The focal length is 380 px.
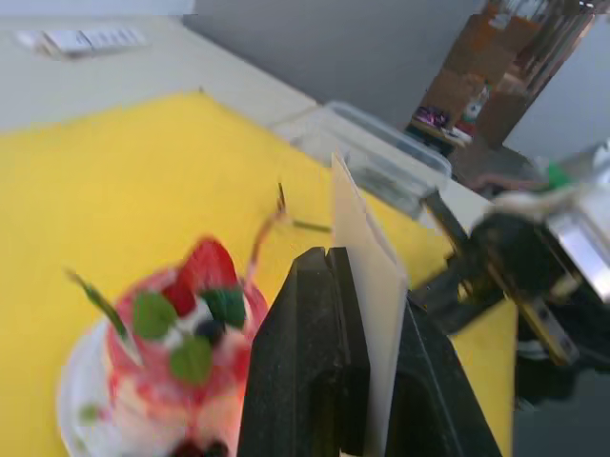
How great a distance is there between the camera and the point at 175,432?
176 mm

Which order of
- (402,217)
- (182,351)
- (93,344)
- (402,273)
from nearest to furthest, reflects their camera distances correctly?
(402,273), (182,351), (93,344), (402,217)

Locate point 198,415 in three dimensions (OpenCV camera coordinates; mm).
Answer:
(-50, 91, 175)

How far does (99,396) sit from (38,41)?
0.56 m

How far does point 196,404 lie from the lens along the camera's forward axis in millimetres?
166

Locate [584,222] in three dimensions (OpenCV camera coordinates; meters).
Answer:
(0.122, 0.000, 0.162)

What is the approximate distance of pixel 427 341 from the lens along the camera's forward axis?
6.4 cm

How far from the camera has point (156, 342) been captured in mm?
160

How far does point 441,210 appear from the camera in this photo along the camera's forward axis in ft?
0.82

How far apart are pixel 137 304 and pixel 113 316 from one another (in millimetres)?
11

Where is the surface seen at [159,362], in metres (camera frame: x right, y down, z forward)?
(-0.063, 0.060, 0.160)

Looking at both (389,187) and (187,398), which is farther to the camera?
(389,187)

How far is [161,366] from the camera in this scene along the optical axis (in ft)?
0.53

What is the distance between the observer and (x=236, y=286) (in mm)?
186

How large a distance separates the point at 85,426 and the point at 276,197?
0.28 metres

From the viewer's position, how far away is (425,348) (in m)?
0.06

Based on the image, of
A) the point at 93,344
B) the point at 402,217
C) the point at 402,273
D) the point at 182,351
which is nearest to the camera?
the point at 402,273

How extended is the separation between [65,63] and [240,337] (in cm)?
52.8

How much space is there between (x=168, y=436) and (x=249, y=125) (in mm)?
428

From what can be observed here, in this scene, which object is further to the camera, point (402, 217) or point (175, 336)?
point (402, 217)

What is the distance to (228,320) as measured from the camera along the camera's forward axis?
17.4 centimetres

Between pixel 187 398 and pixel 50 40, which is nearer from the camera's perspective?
pixel 187 398

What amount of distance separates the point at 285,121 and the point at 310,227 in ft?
0.87
